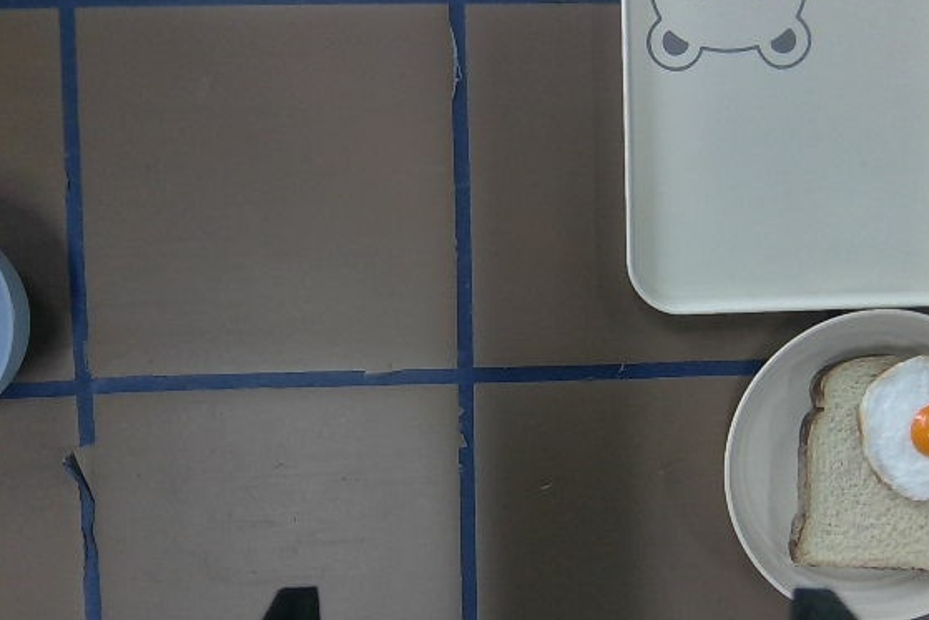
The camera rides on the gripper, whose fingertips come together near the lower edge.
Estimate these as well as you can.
Q: Check whether the bread sits less than 640 millimeters away from the jaw tips. Reply YES or NO.
A: YES
Q: Check whether the plate @ (775, 403) sits less than 200 millimeters away from the jaw tips. Reply YES or NO.
A: NO
